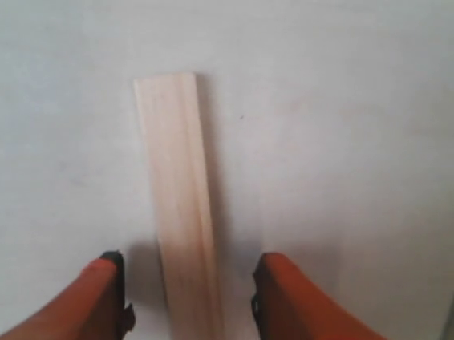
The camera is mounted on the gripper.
Prompt: How far should the fingers shift up or down, in the wrist frame, to be in line with the crosswise stick at x=166, y=98? A rough figure will do.
Response: up: 0.05 m

